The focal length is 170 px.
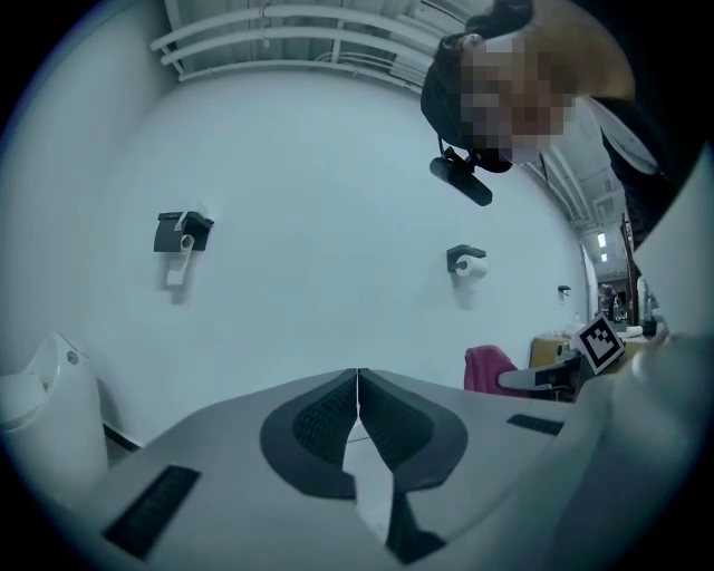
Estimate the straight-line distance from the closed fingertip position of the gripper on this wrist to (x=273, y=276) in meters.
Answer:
0.493

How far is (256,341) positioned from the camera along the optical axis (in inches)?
18.71

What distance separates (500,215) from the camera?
0.864 meters

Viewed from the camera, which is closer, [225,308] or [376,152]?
[225,308]

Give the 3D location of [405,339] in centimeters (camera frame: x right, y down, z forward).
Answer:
(18.8, 19.3, 59.4)

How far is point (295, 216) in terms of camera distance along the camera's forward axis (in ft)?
1.817

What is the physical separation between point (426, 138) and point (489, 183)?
1.777 feet

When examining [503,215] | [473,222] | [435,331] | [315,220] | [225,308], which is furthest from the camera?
[503,215]

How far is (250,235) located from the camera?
0.509 m

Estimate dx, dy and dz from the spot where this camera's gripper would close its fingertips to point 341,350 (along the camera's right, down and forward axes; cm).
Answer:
(-4.9, 15.6, 42.5)

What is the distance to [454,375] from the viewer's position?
2.067ft

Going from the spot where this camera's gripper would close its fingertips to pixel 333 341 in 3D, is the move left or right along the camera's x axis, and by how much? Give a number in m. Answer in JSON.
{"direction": "left", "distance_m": 0.077}

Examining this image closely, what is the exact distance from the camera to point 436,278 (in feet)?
2.173

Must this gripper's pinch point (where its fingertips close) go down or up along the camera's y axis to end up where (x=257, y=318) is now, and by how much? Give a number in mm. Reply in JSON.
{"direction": "down", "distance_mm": 45}

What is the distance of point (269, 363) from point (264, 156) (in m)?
0.797

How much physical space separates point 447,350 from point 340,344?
0.456 meters

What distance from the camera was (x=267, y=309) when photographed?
0.497 meters

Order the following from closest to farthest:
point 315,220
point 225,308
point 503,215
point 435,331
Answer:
1. point 225,308
2. point 315,220
3. point 435,331
4. point 503,215

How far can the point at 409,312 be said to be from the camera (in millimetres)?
612

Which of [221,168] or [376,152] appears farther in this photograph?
[376,152]

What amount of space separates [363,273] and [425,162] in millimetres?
741

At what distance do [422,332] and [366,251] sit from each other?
376 mm

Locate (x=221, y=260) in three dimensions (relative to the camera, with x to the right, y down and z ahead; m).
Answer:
(-0.444, -0.090, 0.476)

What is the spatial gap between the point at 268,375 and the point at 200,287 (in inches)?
14.55

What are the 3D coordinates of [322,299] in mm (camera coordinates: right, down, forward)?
(-102, 40, 543)

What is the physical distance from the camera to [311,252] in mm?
553

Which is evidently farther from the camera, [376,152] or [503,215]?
[503,215]
